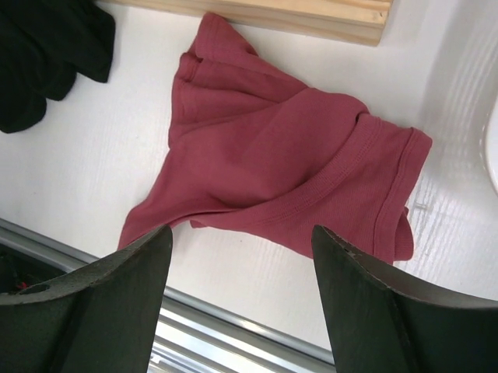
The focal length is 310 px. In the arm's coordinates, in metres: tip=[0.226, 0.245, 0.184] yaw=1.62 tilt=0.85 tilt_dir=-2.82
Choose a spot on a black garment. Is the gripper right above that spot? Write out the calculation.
Black garment: at (52, 39)
Going straight down, the gripper lands at: (284, 204)
Error right in the image ≈ -0.261 m
Error up in the image ≈ 0.173 m
Image right, in the arm's axes = (cos(yaw), sin(yaw)) = (cos(1.62), sin(1.62)) = (-0.049, 0.999)
Image up, in the arm's axes = (-sin(yaw), cos(yaw)) = (-0.999, -0.049)
Move = error right × image right + error up × image up = -0.261 × (-0.049, 0.999) + 0.173 × (-0.999, -0.049) = (-0.160, -0.269) m
Goal = tip + move = (0.226, 0.245) + (-0.160, -0.269) = (0.066, -0.024) m
Length of the move = √((-0.160)² + (-0.269)²) = 0.313 m
Lined up (within 0.02 m)? 0.313 ≥ 0.02, so no
